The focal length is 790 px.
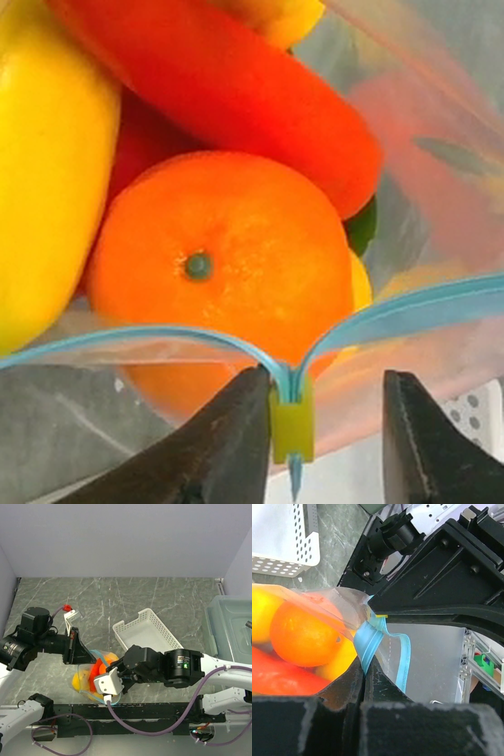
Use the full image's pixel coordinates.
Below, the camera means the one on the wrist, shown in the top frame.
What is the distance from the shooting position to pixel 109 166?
0.724 ft

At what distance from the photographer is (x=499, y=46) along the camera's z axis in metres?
0.53

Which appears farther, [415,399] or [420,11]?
[420,11]

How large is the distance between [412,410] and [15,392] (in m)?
0.32

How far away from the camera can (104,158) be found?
0.22 meters

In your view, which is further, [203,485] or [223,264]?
[223,264]

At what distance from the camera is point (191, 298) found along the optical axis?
207 mm

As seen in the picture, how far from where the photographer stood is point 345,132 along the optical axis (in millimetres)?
226

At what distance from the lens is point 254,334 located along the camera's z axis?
20.4cm

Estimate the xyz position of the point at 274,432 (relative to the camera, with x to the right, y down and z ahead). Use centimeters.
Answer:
(0.5, 3.4, 14.8)

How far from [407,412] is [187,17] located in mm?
125

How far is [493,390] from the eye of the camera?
1.472 feet

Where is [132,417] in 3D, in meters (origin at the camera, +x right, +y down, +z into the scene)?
(-0.062, 0.089, 0.429)

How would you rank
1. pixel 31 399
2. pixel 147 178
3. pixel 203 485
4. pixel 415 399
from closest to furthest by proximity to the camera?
pixel 203 485, pixel 415 399, pixel 147 178, pixel 31 399

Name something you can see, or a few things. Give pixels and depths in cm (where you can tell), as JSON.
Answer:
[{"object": "red carrot", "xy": [200, 60], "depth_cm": 20.3}, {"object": "small yellow slider", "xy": [293, 424]}]

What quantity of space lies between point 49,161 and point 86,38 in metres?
0.03

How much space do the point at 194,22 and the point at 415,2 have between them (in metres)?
0.32

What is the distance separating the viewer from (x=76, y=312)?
221 mm
